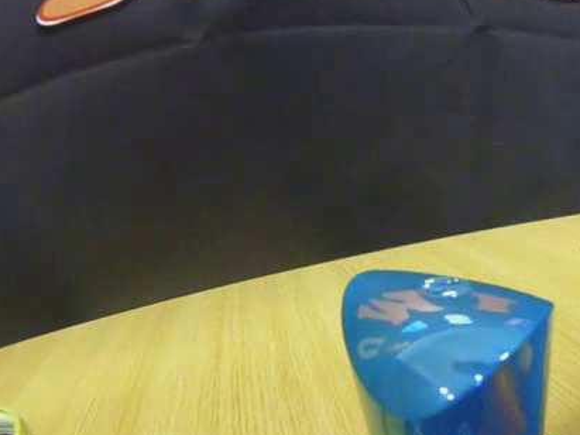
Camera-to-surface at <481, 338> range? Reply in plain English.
The range from the camera to the surface at <481, 338> is 6.0 centimetres.
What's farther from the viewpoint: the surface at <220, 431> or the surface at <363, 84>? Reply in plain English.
Depth comparison of the surface at <220, 431> and the surface at <363, 84>: the farther is the surface at <363, 84>.
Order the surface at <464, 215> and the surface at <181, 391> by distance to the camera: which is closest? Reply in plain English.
Between the surface at <464, 215> and the surface at <181, 391>, the one closer to the camera is the surface at <181, 391>.
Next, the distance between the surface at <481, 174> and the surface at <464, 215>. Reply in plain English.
Measured point to point, the surface at <481, 174> and the surface at <464, 215> are 7.0 centimetres apart.
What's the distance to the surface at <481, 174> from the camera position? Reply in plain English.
The surface at <481, 174> is at a depth of 58.0 centimetres.
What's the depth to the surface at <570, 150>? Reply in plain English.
From the viewpoint of this photo, the surface at <570, 150> is 58.5 centimetres away.
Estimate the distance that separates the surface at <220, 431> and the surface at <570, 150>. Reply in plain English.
Going straight from the surface at <220, 431> to the surface at <570, 150> covers 63.0 centimetres.
